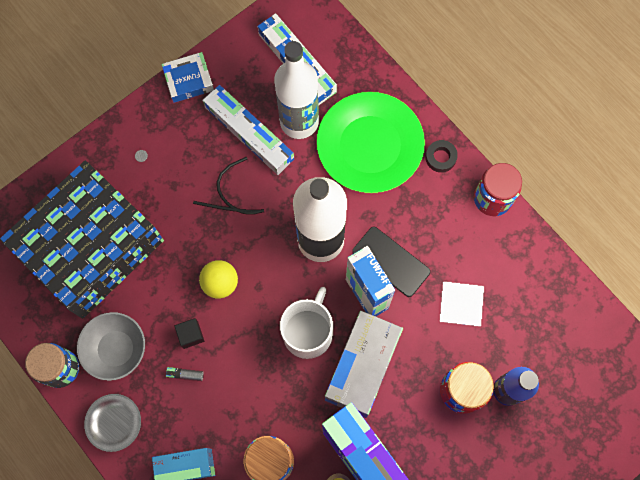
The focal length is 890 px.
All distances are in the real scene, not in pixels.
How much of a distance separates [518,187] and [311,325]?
44.9cm

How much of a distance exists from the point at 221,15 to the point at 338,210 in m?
1.384

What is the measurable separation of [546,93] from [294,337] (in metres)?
1.308

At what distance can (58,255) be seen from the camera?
157.6 cm

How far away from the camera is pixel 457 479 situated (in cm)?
156.7

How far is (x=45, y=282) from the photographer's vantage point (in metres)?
1.564

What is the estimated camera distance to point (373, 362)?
153.2 centimetres

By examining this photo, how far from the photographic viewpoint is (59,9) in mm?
2644

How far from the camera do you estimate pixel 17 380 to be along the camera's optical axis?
2.362 meters

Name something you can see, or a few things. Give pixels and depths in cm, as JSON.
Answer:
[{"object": "jar", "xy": [268, 459], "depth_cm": 145.2}, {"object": "ball", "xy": [218, 279], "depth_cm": 159.3}]

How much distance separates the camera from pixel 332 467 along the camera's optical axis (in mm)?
1575

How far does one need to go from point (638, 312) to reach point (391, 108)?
1073 mm

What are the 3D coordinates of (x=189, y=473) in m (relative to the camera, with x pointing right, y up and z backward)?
(-0.220, -0.394, -1.504)

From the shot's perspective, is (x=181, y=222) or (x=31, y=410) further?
(x=31, y=410)

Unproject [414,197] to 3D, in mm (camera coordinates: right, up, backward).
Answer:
(180, 81, -1702)

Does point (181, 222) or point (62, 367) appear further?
point (181, 222)

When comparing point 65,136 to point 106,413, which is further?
point 65,136

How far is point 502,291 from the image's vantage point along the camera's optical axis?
1.653 m
